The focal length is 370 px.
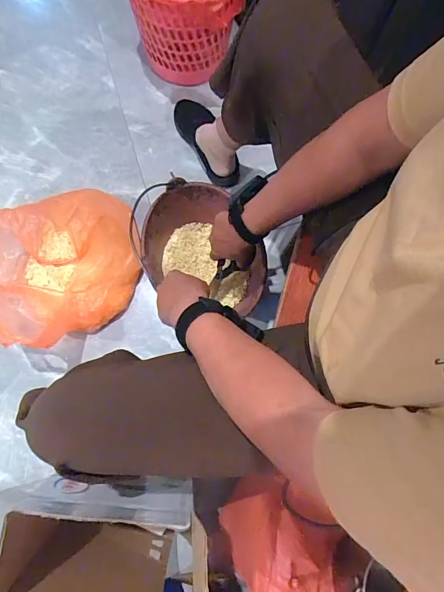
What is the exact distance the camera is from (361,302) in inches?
12.77

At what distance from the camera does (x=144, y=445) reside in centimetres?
34.6

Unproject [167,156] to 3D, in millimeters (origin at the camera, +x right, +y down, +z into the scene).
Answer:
(-131, -336, 916)

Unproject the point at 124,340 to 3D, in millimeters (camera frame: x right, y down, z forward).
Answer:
(-215, 100, 827)

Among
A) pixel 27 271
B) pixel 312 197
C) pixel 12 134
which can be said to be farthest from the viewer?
pixel 12 134

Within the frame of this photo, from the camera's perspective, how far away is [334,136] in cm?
41.4

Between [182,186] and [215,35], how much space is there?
375mm

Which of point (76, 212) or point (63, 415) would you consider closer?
point (63, 415)

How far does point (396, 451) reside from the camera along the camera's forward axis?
0.194 meters

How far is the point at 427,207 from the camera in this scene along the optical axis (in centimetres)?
26.2

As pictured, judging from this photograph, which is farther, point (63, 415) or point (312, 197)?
point (312, 197)

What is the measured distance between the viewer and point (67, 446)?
327 millimetres

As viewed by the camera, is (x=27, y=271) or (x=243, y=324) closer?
(x=243, y=324)

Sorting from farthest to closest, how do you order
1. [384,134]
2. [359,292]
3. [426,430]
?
[384,134], [359,292], [426,430]

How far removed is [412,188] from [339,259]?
4.64 inches

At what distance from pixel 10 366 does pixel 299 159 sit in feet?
2.387

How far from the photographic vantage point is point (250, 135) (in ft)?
2.192

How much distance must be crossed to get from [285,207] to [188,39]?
54.6cm

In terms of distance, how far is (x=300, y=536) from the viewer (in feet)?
1.578

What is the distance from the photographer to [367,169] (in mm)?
411

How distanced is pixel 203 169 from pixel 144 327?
40.3 centimetres

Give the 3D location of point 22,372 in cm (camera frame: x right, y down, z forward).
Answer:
(-43.1, 16.6, 80.6)

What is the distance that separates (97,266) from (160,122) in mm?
433
